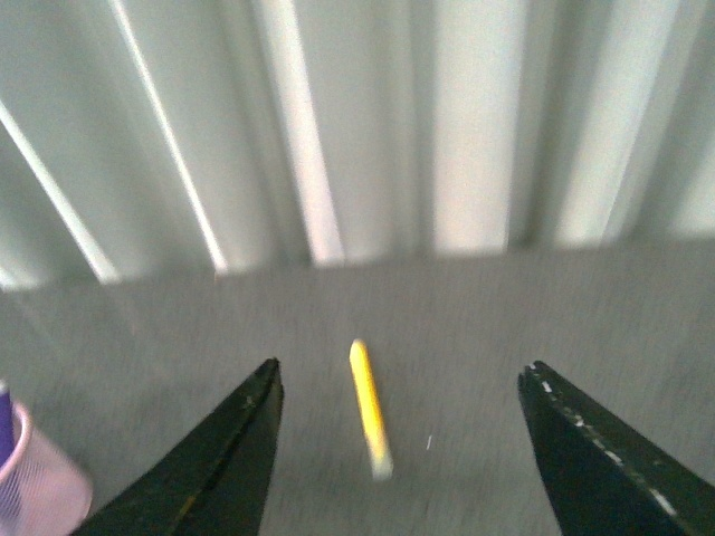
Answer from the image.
From the yellow marker @ (368, 408), how far is point (51, 408) (centimeters)? Tell me briefly.
=> The real-world distance between the yellow marker @ (368, 408) and point (51, 408) is approximately 32.7 cm.
Checking: how far is the yellow marker @ (368, 408) from my camera right now (centimeters)? Tell me briefly.
=> From the viewpoint of this photo, the yellow marker @ (368, 408) is 39.2 cm away.
Does point (51, 408) sit beyond the 70 cm mark from the camera? (Y/N)
=> N
